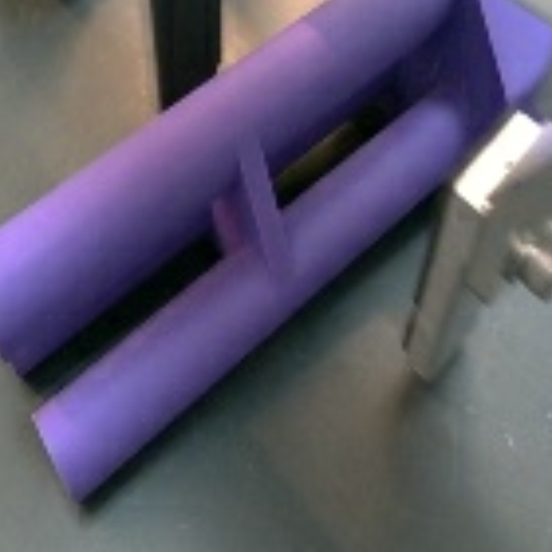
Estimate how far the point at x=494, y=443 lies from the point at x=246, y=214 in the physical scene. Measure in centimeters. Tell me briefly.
The point at x=246, y=214 and the point at x=494, y=443 are 6.3 cm apart.
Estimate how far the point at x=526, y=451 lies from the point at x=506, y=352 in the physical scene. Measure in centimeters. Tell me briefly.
The point at x=506, y=352 and the point at x=526, y=451 are 1.8 cm apart.
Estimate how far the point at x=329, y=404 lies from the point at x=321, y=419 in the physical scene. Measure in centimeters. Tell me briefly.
The point at x=321, y=419 and the point at x=329, y=404 are 0.3 cm apart.
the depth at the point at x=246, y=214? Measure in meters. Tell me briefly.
In camera coordinates, the point at x=246, y=214 has a depth of 0.124 m.
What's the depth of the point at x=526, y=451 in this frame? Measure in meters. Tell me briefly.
The range from the camera to the point at x=526, y=451 is 0.129 m.
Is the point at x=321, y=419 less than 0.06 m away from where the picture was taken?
No.
